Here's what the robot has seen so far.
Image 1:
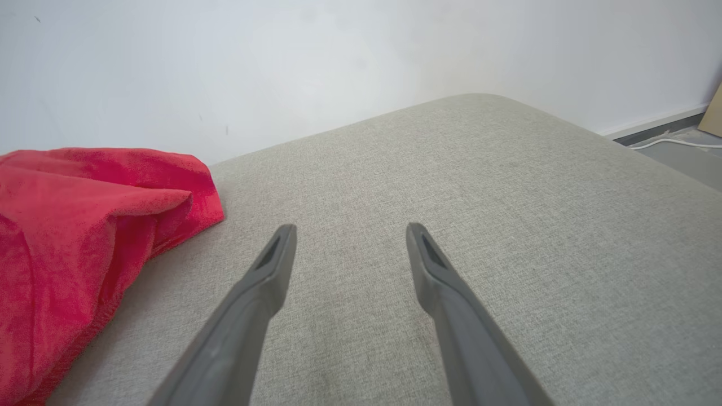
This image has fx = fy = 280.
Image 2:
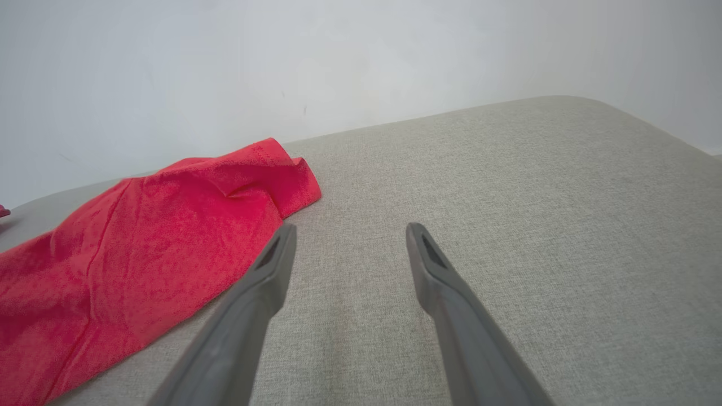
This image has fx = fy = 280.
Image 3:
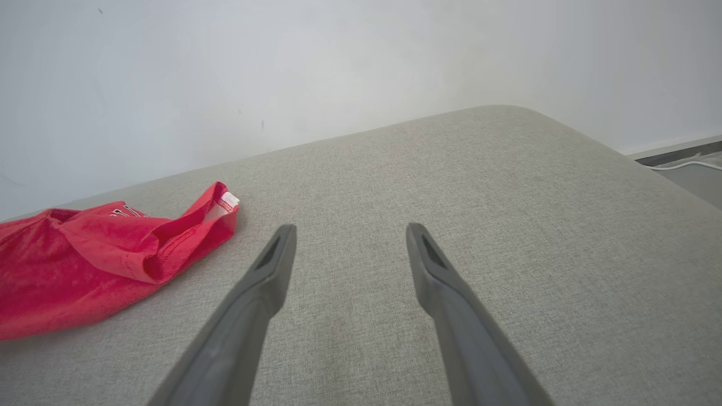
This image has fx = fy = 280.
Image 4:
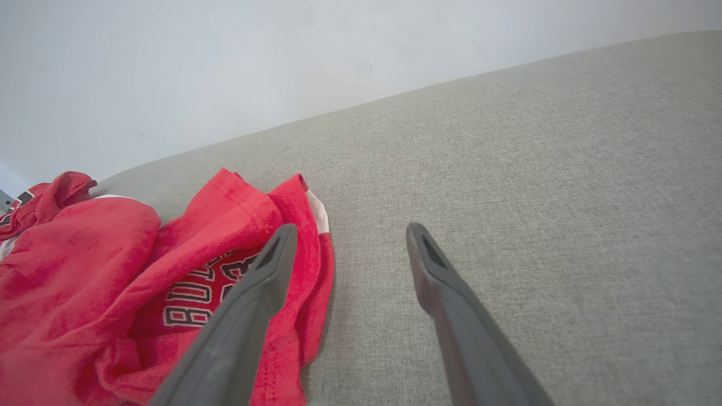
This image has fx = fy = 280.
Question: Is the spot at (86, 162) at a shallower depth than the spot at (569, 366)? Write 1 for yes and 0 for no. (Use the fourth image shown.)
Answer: 0

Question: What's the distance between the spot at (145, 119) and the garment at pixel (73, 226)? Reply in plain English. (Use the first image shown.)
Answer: Best guess: 39.6 cm.

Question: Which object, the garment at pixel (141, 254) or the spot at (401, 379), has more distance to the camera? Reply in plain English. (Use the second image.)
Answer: The garment at pixel (141, 254) is further.

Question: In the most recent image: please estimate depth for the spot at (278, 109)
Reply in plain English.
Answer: It's about 53.9 cm away.

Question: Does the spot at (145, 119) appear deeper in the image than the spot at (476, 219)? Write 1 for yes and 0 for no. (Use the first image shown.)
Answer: 1

